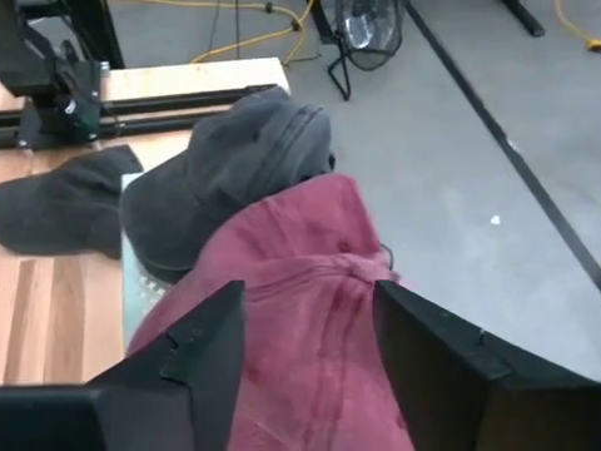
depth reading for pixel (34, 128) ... 2 ft
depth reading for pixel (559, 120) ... 7 ft
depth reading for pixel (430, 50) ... 8 ft
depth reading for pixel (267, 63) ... 3 ft
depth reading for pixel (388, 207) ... 6 ft
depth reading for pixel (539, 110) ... 7 ft
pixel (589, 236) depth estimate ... 6 ft
